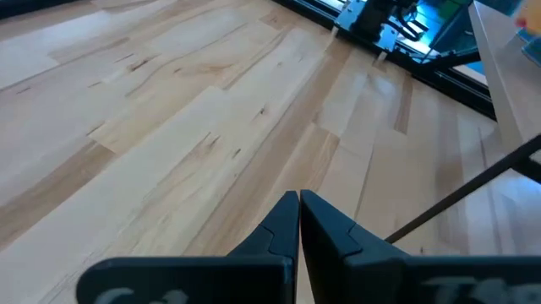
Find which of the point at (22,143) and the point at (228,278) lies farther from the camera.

The point at (22,143)

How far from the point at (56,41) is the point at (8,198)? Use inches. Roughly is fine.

~8 inches

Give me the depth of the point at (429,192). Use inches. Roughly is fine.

~13 inches

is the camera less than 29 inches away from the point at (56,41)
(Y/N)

Y

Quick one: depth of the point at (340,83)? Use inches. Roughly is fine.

~17 inches

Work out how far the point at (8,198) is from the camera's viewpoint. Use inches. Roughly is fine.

~8 inches

